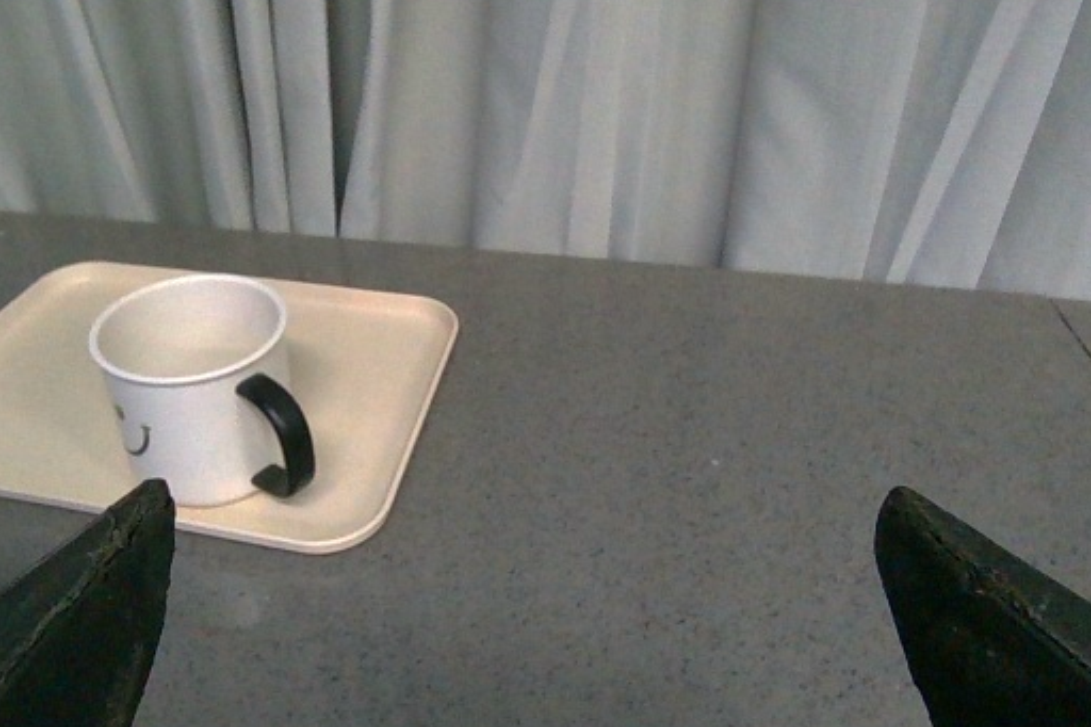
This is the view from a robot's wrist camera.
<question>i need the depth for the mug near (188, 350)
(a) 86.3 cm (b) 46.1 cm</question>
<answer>b</answer>
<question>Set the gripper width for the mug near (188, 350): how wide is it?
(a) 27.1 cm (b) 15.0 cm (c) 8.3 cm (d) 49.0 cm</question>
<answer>c</answer>
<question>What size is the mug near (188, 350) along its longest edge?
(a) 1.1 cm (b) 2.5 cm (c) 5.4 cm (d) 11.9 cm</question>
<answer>d</answer>
